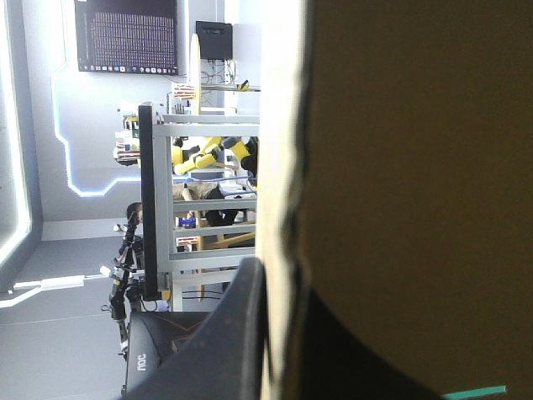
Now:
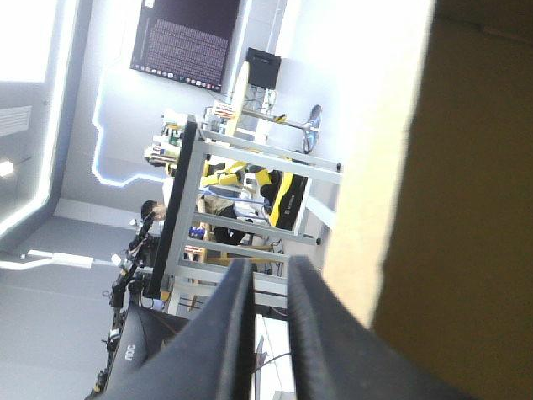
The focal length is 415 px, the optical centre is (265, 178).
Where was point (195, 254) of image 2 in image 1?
[192, 244]
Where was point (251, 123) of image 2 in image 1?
[218, 100]
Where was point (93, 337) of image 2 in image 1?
[111, 348]
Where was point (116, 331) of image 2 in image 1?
[126, 343]
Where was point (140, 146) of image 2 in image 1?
[109, 148]
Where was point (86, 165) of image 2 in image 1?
[61, 182]
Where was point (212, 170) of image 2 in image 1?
[186, 155]
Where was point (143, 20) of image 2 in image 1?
[80, 17]
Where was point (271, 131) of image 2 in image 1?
[239, 103]
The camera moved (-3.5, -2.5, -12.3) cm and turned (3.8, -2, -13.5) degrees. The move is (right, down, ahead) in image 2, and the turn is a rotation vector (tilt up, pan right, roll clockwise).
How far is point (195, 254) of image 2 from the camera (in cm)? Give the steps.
Match in image 1: (192, 244)
Lens distortion: small
With the camera's turn undone = (192, 244) rotated by (-3.8, 2, 13.5) degrees = (189, 254)
Disparity in x = 189 - 195 = -6 px, too small to triangulate
Depth ≈ 521.2 cm
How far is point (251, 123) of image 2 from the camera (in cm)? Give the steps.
Match in image 1: (218, 100)
Lens distortion: small
With the camera's turn undone = (218, 100) rotated by (-3.8, 2, 13.5) degrees = (249, 121)
Disparity in x = 249 - 251 = -2 px, too small to triangulate
Depth ≈ 625.2 cm
